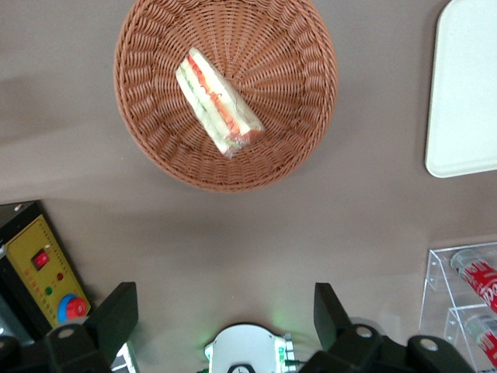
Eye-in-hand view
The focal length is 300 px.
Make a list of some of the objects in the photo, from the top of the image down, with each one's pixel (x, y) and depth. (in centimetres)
brown wicker basket: [279, 54]; 41.9 cm
wrapped sandwich: [224, 114]; 36.1 cm
white plastic tray: [462, 131]; 47.8 cm
red soda bottle: [468, 263]; 55.7 cm
yellow black control box: [38, 282]; 49.2 cm
clear acrylic rack: [449, 301]; 64.1 cm

